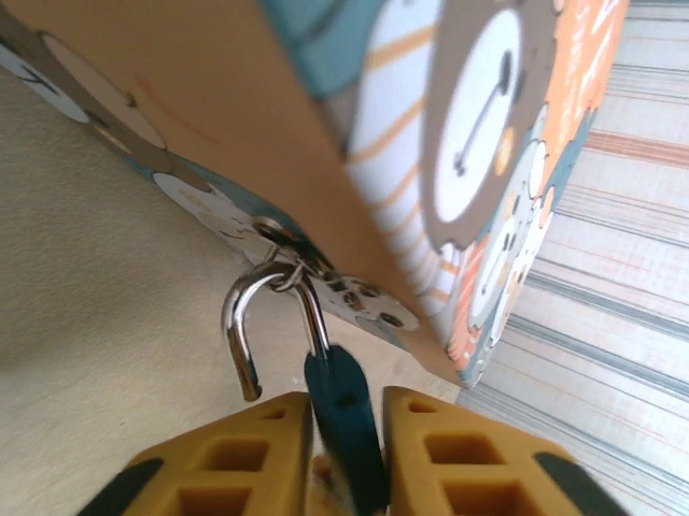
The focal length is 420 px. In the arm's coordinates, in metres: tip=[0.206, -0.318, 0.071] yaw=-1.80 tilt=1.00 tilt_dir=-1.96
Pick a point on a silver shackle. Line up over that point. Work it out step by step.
Silver shackle: at (238, 324)
Spot straight below the gripper: (180, 316)
Gap right in the image ≈ -0.008 m (measured parallel to the ground, though from here the point appears right of the landing spot)
Gap up in the image ≈ 0.021 m
Image right, in the arm's axes = (cos(yaw), sin(yaw)) = (cos(-1.80), sin(-1.80)) = (-0.227, -0.974)
Image up, in the arm's axes = (-sin(yaw), cos(yaw)) = (0.974, -0.227)
Move = gap right × image right + gap up × image up = -0.008 × (-0.227, -0.974) + 0.021 × (0.974, -0.227) = (0.022, 0.003) m
Target = tip + move = (0.206, -0.318) + (0.022, 0.003) = (0.228, -0.315) m
Distance to move = √(0.022² + 0.003²) = 0.022 m
Lined up to begin with (within 0.02 m)? 0.022 ≥ 0.02, so no
